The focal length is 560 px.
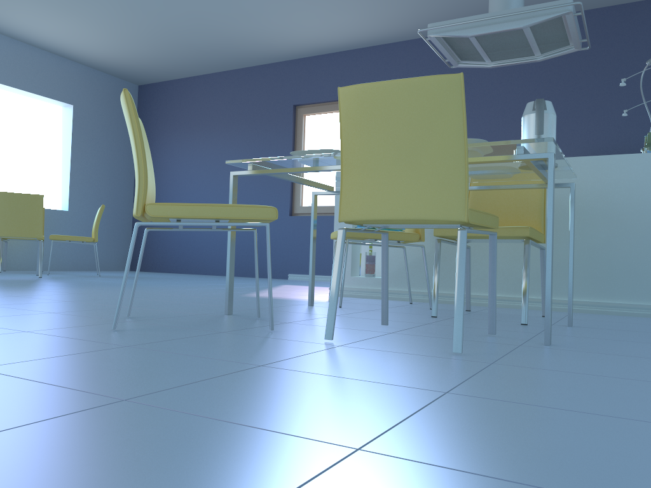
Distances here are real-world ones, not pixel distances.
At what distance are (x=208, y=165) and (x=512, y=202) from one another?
16.4 ft

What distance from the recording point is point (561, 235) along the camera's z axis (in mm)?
2923

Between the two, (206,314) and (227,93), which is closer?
(206,314)

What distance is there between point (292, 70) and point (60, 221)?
3.22 meters

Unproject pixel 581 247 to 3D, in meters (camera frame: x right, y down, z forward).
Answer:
(1.30, 0.02, 2.87)

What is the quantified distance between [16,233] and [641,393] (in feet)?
15.8

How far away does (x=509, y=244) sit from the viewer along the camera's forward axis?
9.99ft

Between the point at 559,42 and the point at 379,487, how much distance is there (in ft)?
11.4

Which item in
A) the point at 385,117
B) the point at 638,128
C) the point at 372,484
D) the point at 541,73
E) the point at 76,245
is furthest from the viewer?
the point at 76,245

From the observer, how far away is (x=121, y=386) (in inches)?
36.9

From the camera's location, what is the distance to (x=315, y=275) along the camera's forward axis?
20.1ft

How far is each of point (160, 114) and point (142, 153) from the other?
6.13 m

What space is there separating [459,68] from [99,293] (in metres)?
4.00

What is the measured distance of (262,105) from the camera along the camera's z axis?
6591 mm

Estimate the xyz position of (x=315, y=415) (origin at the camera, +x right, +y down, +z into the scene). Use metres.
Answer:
(-0.01, 0.24, 0.80)

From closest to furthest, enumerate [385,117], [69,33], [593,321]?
[385,117], [593,321], [69,33]

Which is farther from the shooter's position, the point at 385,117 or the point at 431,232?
the point at 431,232

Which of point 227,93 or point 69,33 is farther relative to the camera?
point 227,93

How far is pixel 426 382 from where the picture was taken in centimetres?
105

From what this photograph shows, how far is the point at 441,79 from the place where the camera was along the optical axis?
1412 mm

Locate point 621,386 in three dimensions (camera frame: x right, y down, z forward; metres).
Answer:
(0.56, 0.27, 1.07)

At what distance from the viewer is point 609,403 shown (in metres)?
0.93

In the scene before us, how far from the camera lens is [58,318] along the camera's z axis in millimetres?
1876
